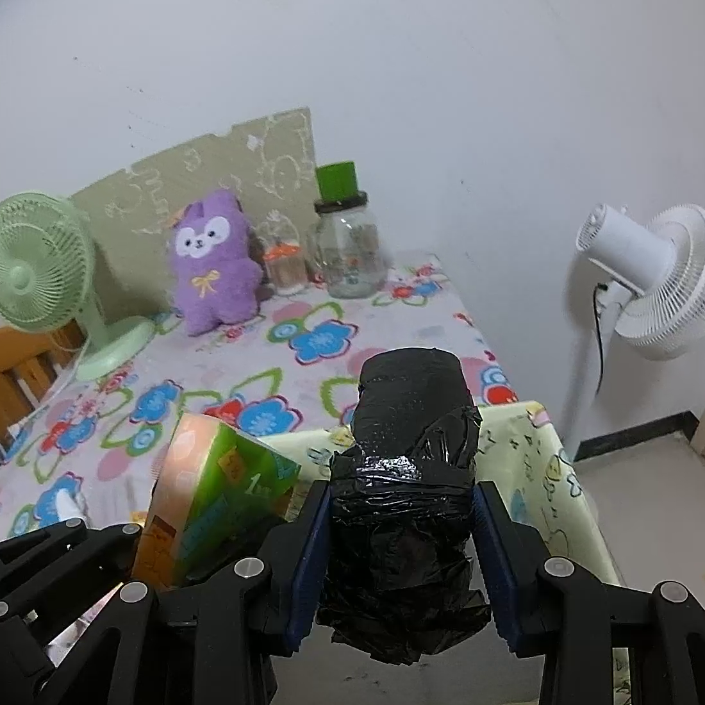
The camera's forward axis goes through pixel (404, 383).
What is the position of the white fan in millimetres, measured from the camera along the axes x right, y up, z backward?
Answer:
(427, 193, -492)
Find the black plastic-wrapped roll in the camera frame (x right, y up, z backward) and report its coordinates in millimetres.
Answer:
(-1, -58, -100)
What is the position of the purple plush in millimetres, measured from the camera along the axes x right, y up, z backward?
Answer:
(-259, 161, -498)
